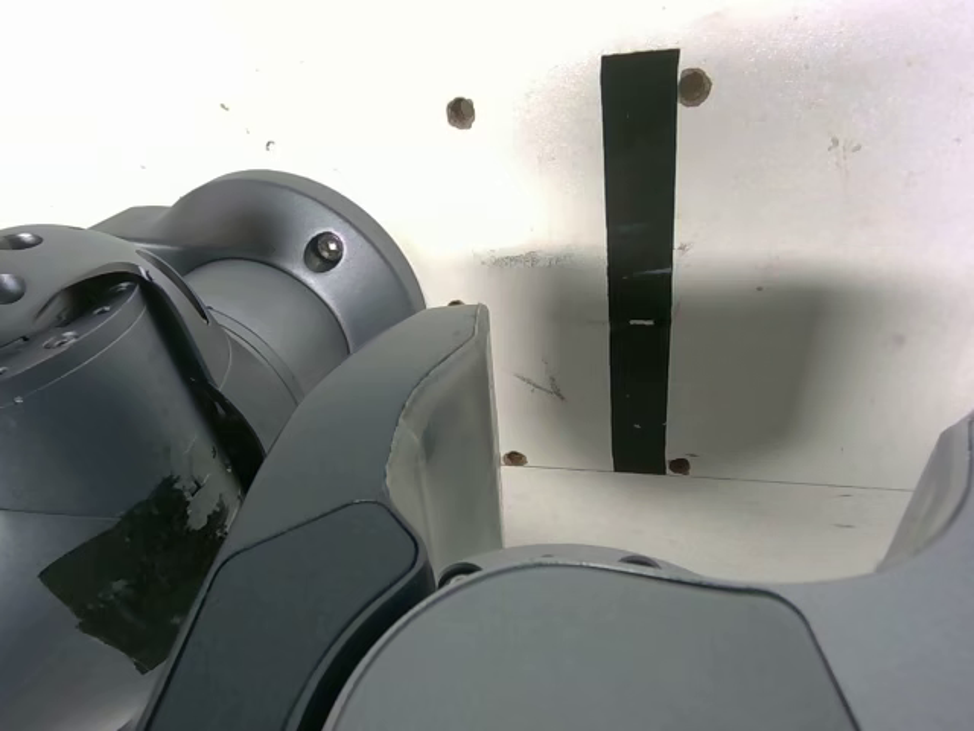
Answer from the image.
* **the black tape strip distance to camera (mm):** 159
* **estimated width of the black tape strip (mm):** 19
